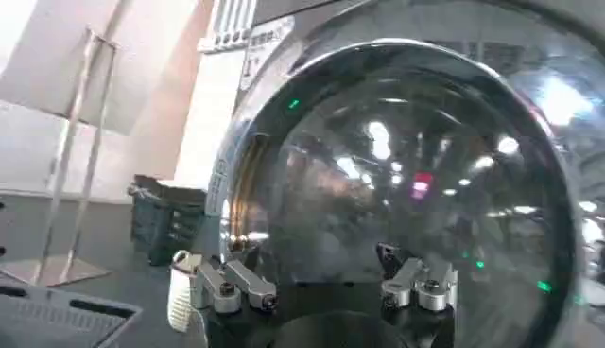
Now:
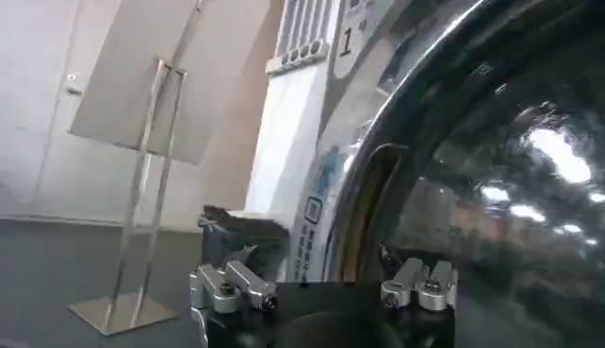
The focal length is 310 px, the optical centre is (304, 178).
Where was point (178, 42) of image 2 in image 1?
[111, 15]
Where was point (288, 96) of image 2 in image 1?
[221, 75]
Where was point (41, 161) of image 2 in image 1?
out of view
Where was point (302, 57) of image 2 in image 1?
[233, 41]
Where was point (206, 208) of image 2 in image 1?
[137, 177]
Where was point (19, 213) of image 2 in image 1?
out of view
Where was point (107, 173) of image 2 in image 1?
[16, 137]
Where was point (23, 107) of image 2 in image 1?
out of view
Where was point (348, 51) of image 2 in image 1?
[248, 74]
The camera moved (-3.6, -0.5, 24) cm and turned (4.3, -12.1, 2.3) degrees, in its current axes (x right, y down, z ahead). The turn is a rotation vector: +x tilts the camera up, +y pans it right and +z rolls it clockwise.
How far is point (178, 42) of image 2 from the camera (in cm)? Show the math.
Same point in image 1: (111, 15)
Lens distortion: small
With the camera's turn undone = (111, 15) rotated by (-4.3, 12.1, -2.3) degrees = (192, 63)
Disparity in y = 63 − 42 = 21 px
Pixels from centre = 63 − 178 = -115 px
Depth = (focal length × move down − pixels from centre × move ahead) ÷ disparity = (310 × (-0.5) − (-115) × 24) ÷ 21 = (-155 − (-2760)) ÷ 21 = 2605 ÷ 21 = 124.0 cm
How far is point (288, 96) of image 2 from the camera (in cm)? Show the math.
Same point in image 1: (221, 75)
Lens distortion: small
With the camera's turn undone = (221, 75) rotated by (-4.3, 12.1, -2.3) degrees = (286, 105)
Disparity in y = 105 − 96 = 9 px, too small to triangulate
Depth ≈ 188.4 cm
